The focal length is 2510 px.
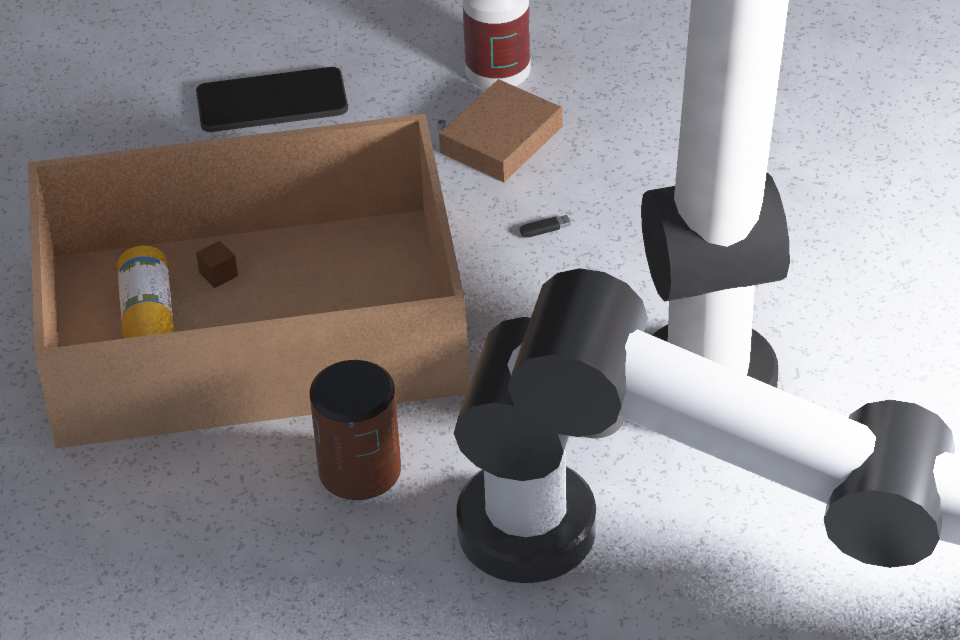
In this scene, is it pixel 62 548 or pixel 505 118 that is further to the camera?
pixel 505 118

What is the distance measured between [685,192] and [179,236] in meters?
0.593

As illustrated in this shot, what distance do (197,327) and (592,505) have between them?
44.9 cm

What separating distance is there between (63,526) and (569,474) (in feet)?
1.470

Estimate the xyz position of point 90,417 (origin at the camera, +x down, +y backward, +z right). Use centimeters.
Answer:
(8.8, -225.6, -35.0)

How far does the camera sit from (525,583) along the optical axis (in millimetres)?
2151

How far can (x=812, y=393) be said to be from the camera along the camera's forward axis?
229.7 cm

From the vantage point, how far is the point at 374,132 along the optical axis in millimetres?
2404

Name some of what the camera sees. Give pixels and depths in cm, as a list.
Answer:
- bottle (144, 292): 234.5 cm
- phone (271, 99): 260.3 cm

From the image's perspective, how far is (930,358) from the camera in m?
2.324

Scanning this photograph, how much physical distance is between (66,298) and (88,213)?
85 millimetres

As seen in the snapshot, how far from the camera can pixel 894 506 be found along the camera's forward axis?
1.970 metres

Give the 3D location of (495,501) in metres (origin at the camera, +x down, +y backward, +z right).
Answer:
(0.154, -2.126, 0.013)

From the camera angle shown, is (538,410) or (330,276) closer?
(538,410)

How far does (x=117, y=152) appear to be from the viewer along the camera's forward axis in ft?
7.812

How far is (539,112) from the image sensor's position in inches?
100.20

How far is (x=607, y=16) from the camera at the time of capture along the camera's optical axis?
269.6 cm

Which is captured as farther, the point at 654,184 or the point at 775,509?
the point at 654,184
